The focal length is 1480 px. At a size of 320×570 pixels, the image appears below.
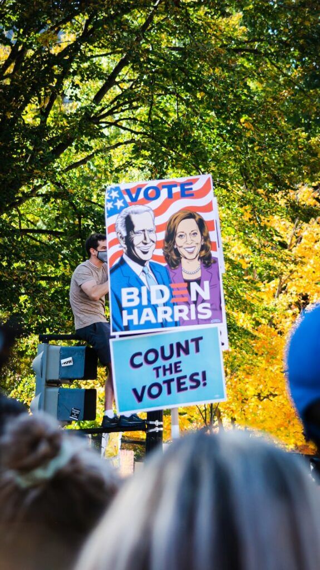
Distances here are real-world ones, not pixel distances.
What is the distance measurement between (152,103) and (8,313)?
4120 mm

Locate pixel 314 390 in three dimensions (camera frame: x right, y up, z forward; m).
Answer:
(0.32, -0.22, 3.11)

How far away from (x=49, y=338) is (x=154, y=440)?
6.90ft

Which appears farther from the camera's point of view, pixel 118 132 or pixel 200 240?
pixel 118 132

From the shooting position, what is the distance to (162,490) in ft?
4.89

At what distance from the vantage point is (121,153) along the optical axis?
114 ft

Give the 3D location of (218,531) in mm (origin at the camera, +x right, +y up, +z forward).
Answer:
(56, -237, 1423)

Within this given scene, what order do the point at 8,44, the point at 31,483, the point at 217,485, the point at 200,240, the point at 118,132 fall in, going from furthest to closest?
1. the point at 118,132
2. the point at 8,44
3. the point at 200,240
4. the point at 31,483
5. the point at 217,485

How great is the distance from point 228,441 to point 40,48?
21341 millimetres

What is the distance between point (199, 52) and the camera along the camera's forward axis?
22.1 metres

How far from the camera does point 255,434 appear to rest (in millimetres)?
1774

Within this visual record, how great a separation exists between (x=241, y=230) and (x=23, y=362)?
4.85 metres

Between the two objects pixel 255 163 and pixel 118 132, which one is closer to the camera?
pixel 255 163

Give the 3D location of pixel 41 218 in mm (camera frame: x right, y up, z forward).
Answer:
(-2648, 1486, 33094)

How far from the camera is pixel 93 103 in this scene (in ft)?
83.6

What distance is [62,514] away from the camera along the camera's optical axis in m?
2.06

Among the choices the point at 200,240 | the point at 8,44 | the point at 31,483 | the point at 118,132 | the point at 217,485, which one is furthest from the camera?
the point at 118,132

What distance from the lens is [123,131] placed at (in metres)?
35.7

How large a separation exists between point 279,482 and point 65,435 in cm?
84

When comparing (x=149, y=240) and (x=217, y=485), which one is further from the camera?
(x=149, y=240)

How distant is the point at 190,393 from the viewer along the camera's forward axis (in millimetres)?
10789

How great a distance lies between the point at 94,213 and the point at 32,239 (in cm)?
237

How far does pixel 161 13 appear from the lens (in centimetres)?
2255
